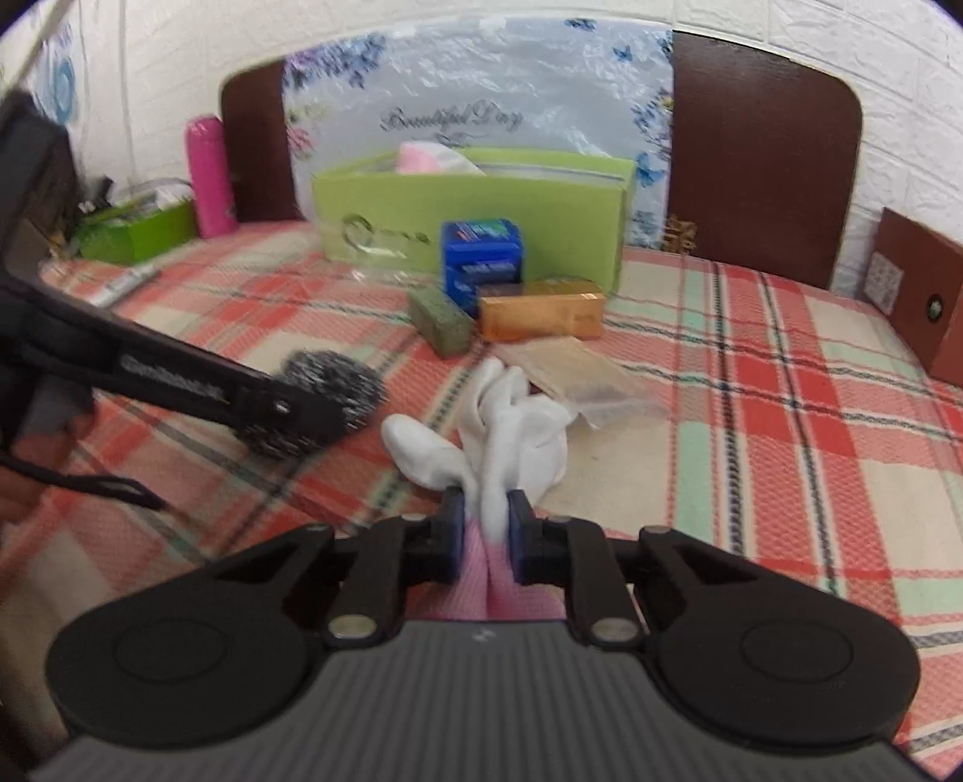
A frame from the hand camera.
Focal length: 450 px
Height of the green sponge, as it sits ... 2.4 cm.
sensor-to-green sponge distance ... 26.5 cm.
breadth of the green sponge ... 2.9 cm.
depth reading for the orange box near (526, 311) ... 27.9 cm.
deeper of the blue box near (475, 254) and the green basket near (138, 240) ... The green basket.
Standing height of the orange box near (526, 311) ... 3.1 cm.
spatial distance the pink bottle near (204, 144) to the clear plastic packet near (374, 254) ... 40.0 cm.
